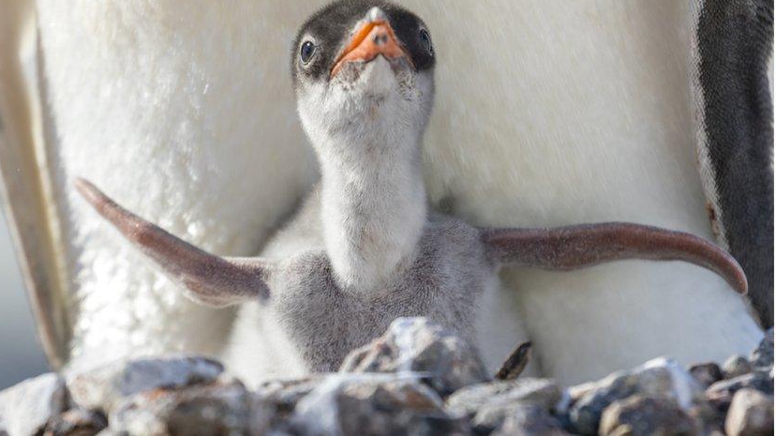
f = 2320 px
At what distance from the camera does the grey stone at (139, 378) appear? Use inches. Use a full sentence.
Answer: The grey stone at (139, 378) has a depth from the camera of 26.7 inches.
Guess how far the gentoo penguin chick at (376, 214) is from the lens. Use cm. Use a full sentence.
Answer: The gentoo penguin chick at (376, 214) is at a depth of 83.6 centimeters.
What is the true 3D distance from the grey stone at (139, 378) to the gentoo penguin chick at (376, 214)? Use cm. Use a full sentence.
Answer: The distance of the grey stone at (139, 378) from the gentoo penguin chick at (376, 214) is about 18.0 centimeters.
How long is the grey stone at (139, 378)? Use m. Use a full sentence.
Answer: The object referred to as the grey stone at (139, 378) is roughly 0.045 meters long.
